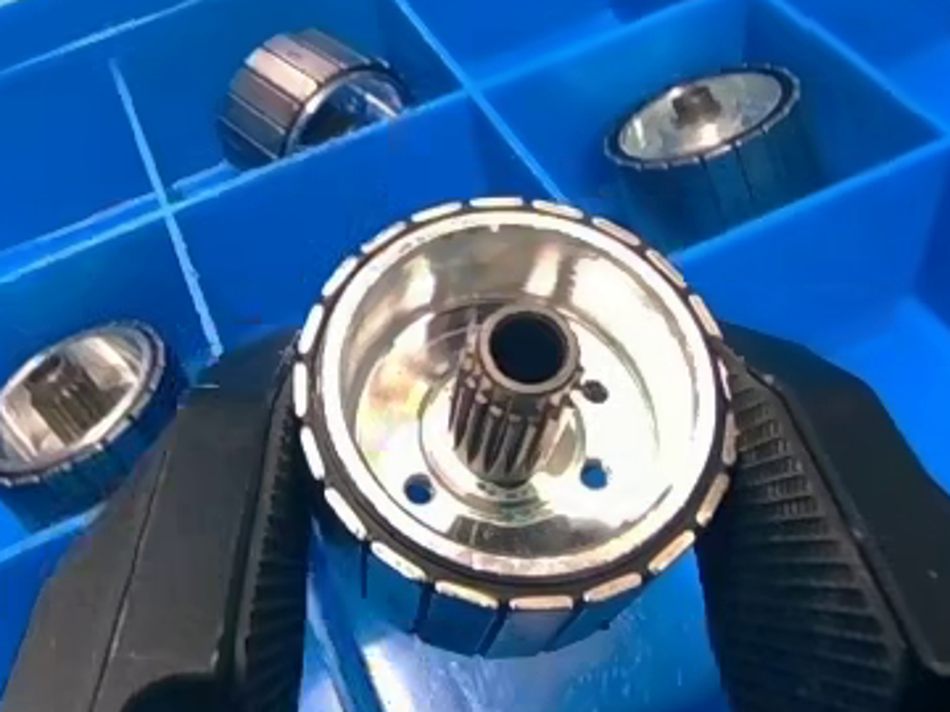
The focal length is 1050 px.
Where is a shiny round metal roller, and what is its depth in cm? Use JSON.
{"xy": [513, 386], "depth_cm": 7.7}
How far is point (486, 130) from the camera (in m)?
0.17
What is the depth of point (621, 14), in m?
0.21
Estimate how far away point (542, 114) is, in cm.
17.4
